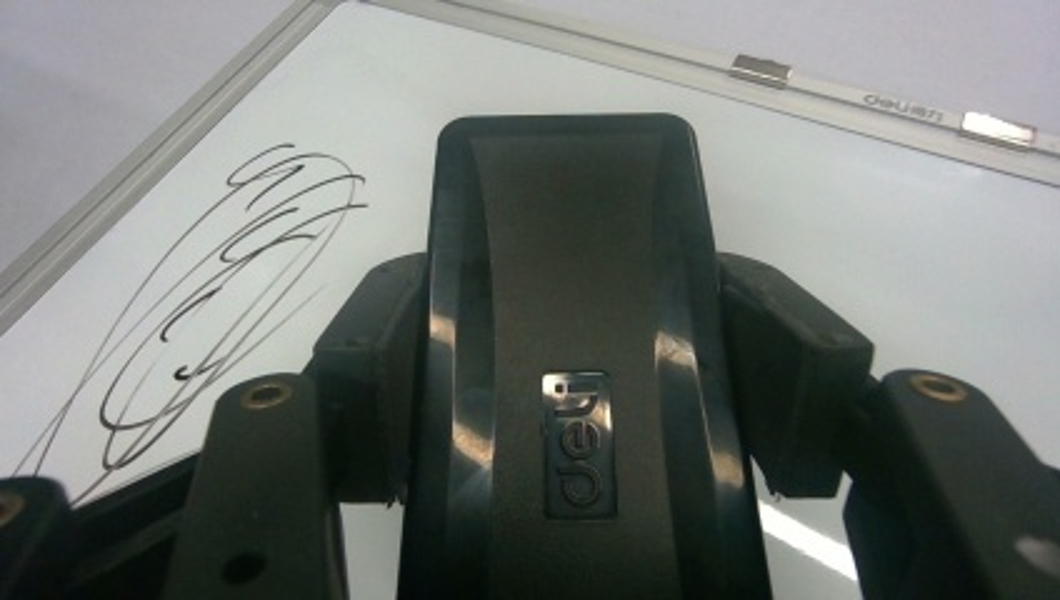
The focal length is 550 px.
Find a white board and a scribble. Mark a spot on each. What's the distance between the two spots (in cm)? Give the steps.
White board: at (911, 233), depth ≈ 14.9 cm
Scribble: at (218, 296), depth ≈ 16.1 cm
Difference across the image ≈ 19.9 cm
Depth difference = 16.1 − 14.9 = 1.2 cm
Distance = √(difference across the image² + depth difference²) = √(19.9² + 1.2²) = 19.9 cm
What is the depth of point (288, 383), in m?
0.068
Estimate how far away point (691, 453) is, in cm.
7.1
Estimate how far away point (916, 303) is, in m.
0.140
